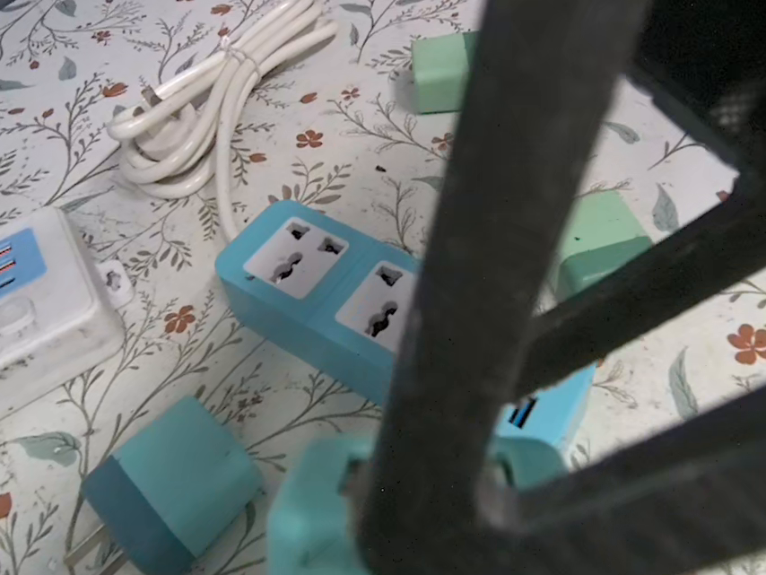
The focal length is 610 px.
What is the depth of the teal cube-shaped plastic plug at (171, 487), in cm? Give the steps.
Actual size ≈ 4.5 cm
Endpoints: (128, 440), (217, 537)
Apparent size = √((217 - 128)² + (537 - 440)²) = 132 px
Depth = focal length × actual size / apparent size = 610 × 4.5 / 132 = 20.8 cm
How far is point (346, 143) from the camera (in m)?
0.35
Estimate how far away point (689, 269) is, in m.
0.10
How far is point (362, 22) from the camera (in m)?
0.43
